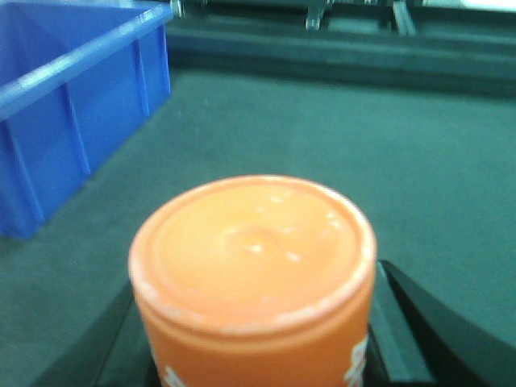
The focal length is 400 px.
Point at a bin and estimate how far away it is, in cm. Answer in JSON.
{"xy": [65, 106], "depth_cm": 48.5}
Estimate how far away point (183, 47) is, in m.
0.92
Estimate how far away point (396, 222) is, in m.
0.50
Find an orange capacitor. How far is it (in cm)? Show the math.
Pixel: (254, 258)
Edge pixels: (131, 280), (374, 280)
Apparent span = 374 − 131 = 243 px
Real span ≈ 4.5 cm
Depth = focal length × real span ÷ apparent span = 400 × 4.5 ÷ 243 = 7.4 cm
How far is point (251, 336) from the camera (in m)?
0.07
